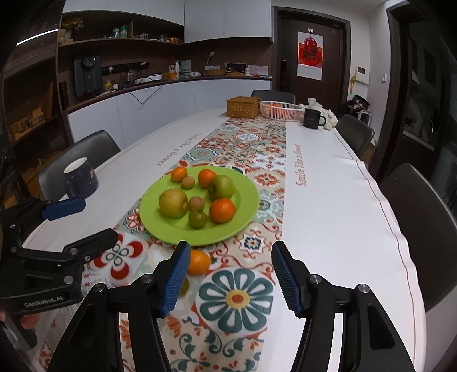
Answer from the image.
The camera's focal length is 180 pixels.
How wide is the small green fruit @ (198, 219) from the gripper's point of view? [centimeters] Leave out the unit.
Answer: 3.0
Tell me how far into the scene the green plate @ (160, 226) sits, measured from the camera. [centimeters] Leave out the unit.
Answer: 26.4
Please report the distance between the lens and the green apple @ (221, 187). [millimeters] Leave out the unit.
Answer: 298
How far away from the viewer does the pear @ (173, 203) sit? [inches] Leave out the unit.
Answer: 10.6
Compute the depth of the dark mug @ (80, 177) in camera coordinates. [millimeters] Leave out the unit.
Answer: 316
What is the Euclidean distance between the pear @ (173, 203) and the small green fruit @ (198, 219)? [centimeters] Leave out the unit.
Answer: 4.8
